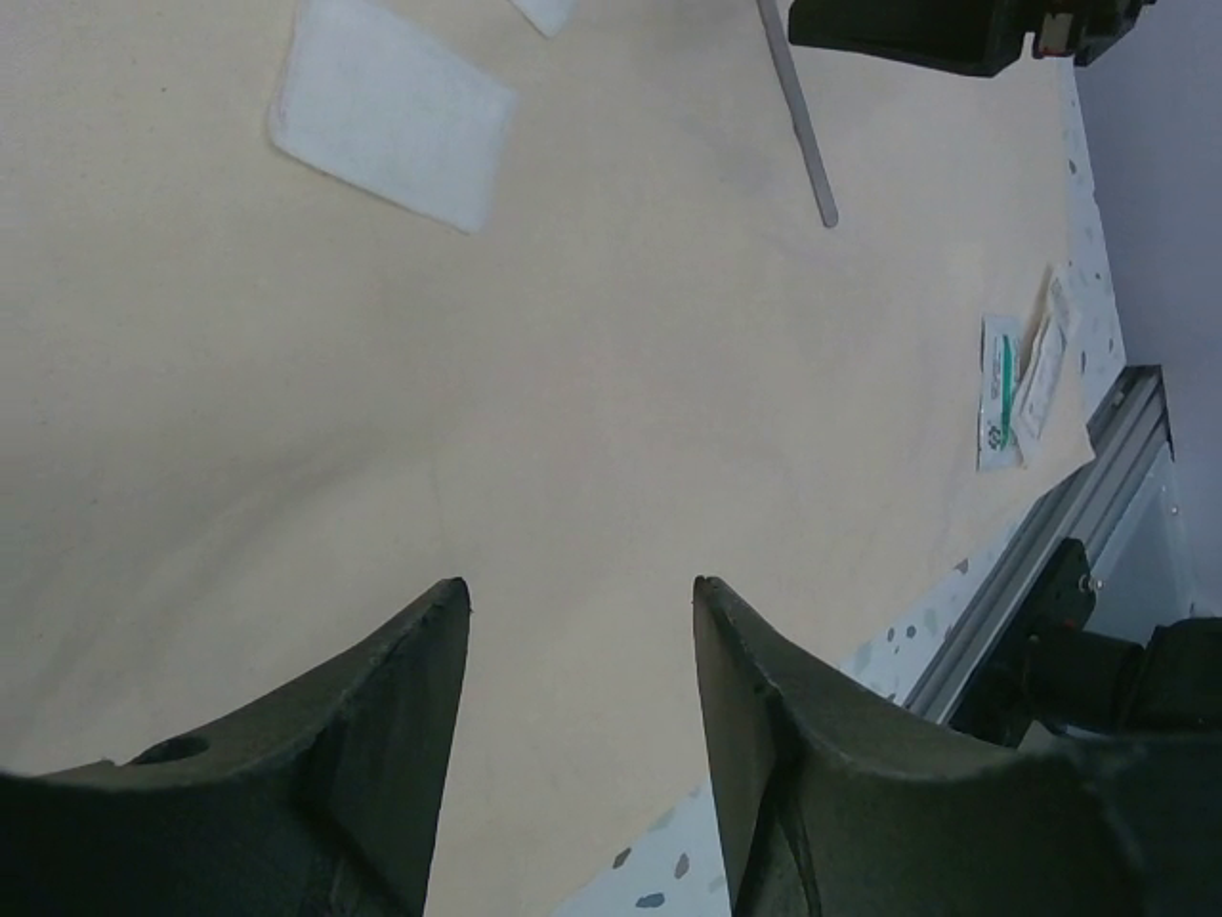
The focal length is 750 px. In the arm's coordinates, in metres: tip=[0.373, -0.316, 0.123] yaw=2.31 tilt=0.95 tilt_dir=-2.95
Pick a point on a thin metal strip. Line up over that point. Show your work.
Thin metal strip: pixel (804, 123)
Spot straight below the gripper: (398, 523)
Offset right in the picture: about 0.189 m
Offset up in the picture: about 0.164 m
Picture right, in the arm's axes = (cos(yaw), sin(yaw)) = (cos(2.31), sin(2.31)) = (-0.674, 0.739)
Picture up, in the arm's axes = (-sin(yaw), cos(yaw)) = (-0.739, -0.674)
Move = offset right * picture right + offset up * picture up = 0.189 * (-0.674, 0.739) + 0.164 * (-0.739, -0.674) = (-0.249, 0.029) m
New position = tip + move = (0.373, -0.316) + (-0.249, 0.029) = (0.124, -0.287) m
Distance to move = sqrt((-0.249)^2 + 0.029^2) = 0.251 m
Lined up before the move (within 0.02 m)? 0.251 >= 0.02, so no
